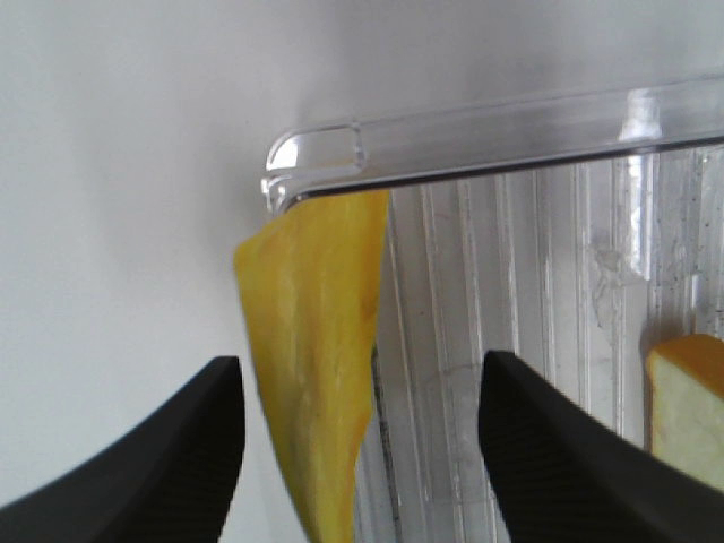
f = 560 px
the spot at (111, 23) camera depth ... 15 cm
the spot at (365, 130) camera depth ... 16 cm
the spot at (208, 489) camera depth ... 10 cm
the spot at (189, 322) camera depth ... 17 cm
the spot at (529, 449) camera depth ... 9 cm
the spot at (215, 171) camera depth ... 16 cm
